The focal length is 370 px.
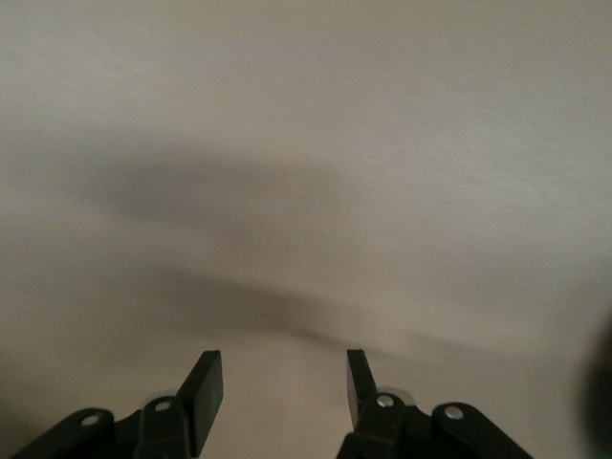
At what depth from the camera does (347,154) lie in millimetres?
197

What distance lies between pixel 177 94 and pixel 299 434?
209 mm

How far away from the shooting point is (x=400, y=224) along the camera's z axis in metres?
0.201

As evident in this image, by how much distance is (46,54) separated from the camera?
0.197 meters

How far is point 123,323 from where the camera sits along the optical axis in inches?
8.62

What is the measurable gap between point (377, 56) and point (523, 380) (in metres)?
0.198

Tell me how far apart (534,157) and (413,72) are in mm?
77

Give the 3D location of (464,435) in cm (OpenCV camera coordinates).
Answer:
(4.1, 5.3, 9.6)

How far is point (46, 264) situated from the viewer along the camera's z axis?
0.708 ft

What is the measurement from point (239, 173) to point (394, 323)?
0.396ft

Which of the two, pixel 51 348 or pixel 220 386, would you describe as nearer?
pixel 220 386

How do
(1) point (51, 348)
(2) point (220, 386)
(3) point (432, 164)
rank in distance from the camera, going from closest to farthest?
(2) point (220, 386) < (3) point (432, 164) < (1) point (51, 348)

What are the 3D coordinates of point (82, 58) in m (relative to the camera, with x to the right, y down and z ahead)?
(-0.121, -0.092, 0.196)

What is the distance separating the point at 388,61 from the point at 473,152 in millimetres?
65

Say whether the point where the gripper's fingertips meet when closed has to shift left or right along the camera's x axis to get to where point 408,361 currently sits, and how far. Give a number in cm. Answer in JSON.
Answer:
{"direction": "right", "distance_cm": 6.9}

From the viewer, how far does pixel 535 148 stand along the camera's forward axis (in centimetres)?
19.2

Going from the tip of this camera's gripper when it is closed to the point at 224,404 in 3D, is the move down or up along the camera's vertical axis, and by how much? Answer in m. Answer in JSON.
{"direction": "down", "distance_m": 0.045}

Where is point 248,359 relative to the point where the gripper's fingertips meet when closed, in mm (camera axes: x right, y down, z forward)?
(-25, 16, 54)

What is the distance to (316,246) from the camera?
20.5cm

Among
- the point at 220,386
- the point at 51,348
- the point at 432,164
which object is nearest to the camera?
the point at 220,386

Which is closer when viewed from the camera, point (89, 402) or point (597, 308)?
point (597, 308)

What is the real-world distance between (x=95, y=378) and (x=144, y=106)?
16.6 centimetres

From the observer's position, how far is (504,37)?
18.4 centimetres

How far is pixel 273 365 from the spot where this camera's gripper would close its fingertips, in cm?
5.8

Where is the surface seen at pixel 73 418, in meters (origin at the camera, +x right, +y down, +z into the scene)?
(-0.067, 0.053, 0.104)

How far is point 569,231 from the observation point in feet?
0.647

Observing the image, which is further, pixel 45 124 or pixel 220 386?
pixel 45 124
